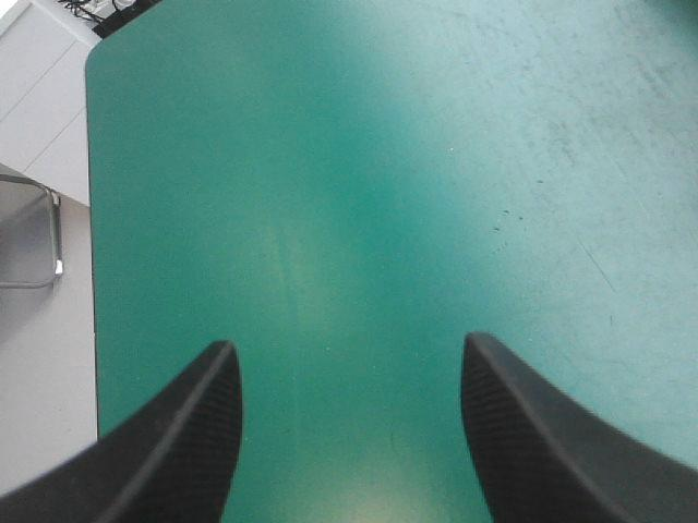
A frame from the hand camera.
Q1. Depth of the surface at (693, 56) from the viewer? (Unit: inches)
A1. about 13.8 inches

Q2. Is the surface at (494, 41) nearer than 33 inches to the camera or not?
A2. yes

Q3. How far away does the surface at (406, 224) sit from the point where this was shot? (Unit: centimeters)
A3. about 39.3 centimeters

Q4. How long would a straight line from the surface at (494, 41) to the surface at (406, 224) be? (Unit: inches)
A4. about 6.3 inches

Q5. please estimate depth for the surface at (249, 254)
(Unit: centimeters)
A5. about 44.6 centimeters

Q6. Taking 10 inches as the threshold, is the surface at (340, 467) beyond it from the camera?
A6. yes

